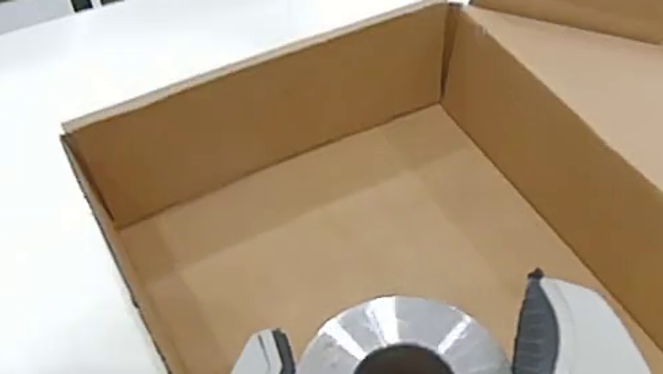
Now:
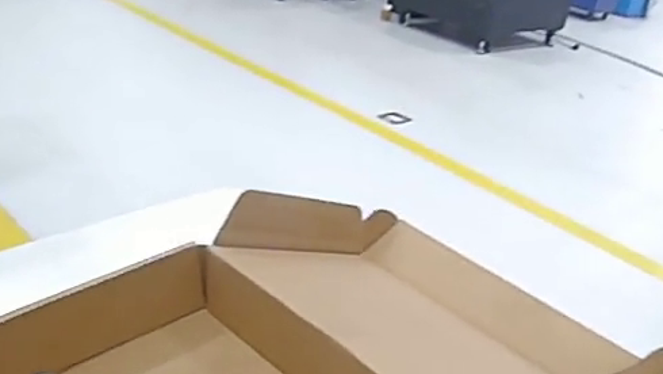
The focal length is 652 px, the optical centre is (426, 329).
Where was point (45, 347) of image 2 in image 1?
[222, 140]
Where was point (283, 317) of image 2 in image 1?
[572, 142]
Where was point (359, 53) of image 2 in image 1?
out of view
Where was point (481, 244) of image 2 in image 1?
out of view
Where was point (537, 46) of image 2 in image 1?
out of view
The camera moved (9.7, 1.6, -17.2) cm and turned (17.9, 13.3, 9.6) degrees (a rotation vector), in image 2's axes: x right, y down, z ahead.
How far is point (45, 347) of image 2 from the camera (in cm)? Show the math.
Same point in image 1: (222, 140)
Lens distortion: small
Corrected for the turn = (222, 140) rotated by (-17.9, -13.3, -9.6) degrees = (35, 392)
Disparity in y = 392 - 347 = 45 px
Pixels from centre = 392 - 329 = 63 px
Depth = (focal length * move down - pixels from centre * move ahead) / disparity = (652 * 1.6 - 63 * (-17.2)) / 45 = (1043.2 - (-1083.6)) / 45 = 2126.8 / 45 = 47.3 cm
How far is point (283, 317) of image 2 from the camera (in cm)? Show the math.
Same point in image 1: (572, 142)
Lens distortion: small
Corrected for the turn = (572, 142) rotated by (-17.9, -13.3, -9.6) degrees = (401, 344)
Disparity in x = 401 - 283 = 118 px
Pixels from centre = 401 - 426 = -25 px
Depth = (focal length * move right - pixels from centre * move ahead) / disparity = (652 * 9.7 - (-25) * (-17.2)) / 118 = (6324.4 - 430) / 118 = 5894.4 / 118 = 50.0 cm
